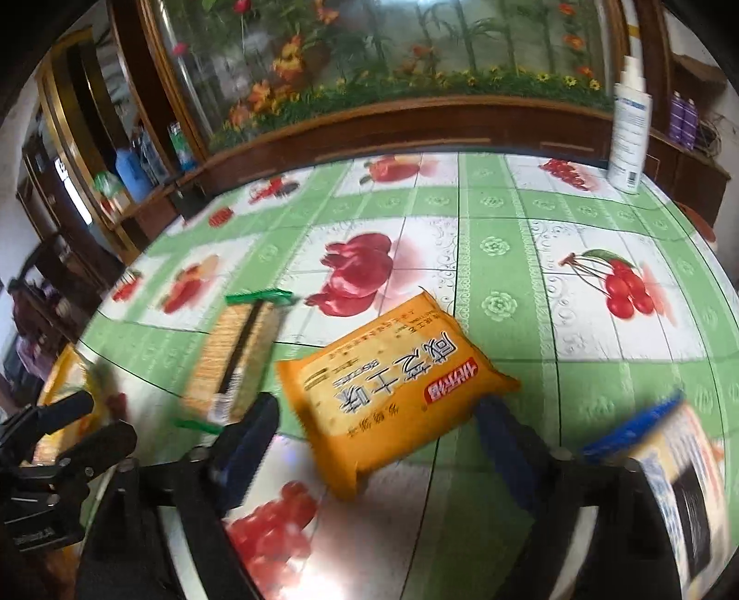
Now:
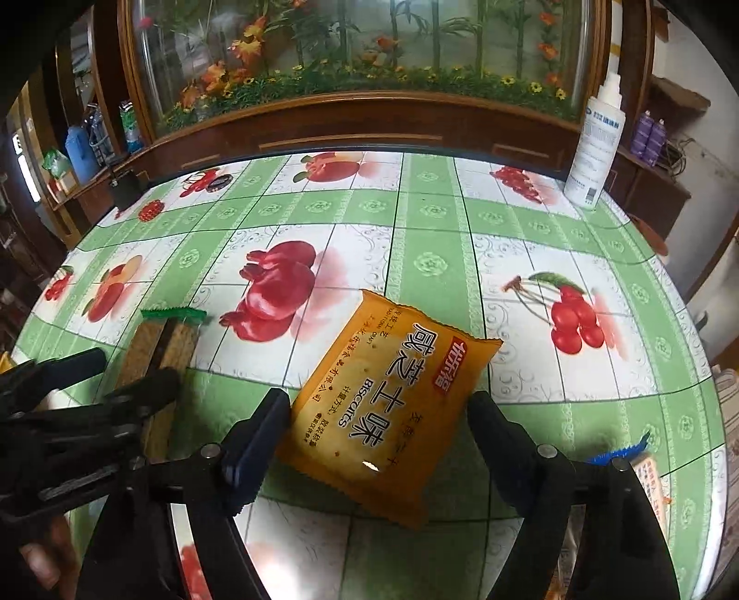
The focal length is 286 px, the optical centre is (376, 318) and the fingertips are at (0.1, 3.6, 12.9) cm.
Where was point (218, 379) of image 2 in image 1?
[306, 349]
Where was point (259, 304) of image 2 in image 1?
[342, 286]
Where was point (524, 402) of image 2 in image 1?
[587, 360]
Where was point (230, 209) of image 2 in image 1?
[303, 210]
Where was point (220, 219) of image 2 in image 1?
[294, 219]
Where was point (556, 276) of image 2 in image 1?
[606, 252]
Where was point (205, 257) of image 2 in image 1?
[285, 251]
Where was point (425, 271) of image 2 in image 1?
[490, 251]
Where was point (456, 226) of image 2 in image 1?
[513, 214]
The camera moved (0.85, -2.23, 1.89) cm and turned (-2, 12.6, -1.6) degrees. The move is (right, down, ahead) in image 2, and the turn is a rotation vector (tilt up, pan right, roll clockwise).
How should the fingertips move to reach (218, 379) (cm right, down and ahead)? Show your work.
Same point in image 1: (306, 349)
Lens distortion: too large to triangulate
Depth ≈ 13.8 cm
Right of the camera ≈ -8.8 cm
Down from the camera ≈ 3.4 cm
Offset = (right, down, depth) - fingertips = (-8.8, 3.4, 13.8) - (0.1, 3.6, 12.9) = (-8.9, -0.2, 0.9) cm
Would the fingertips close on that exact spot? no
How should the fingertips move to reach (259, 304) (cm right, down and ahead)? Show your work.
Same point in image 1: (342, 286)
Lens distortion: small
With the camera's turn undone = (342, 286) rotated by (2, -12.6, 1.6) degrees = (276, 272)
Shift in y = 272 - 304 = -32 px
Pixels from centre = 272 - 318 = -46 px
Depth = (focal length · move down - pixels from centre · move ahead) / shift = (286 · (-2.23) - (-46) · 1.89) / (-32) = (-637.78 - (-86.94)) / (-32) = -550.84 / (-32) = 17.2 cm
Right of the camera ≈ -7.5 cm
Down from the camera ≈ -0.9 cm
Offset = (right, down, depth) - fingertips = (-7.5, -0.9, 17.2) - (0.1, 3.6, 12.9) = (-7.6, -4.5, 4.3) cm
Would the fingertips close on that exact spot? no
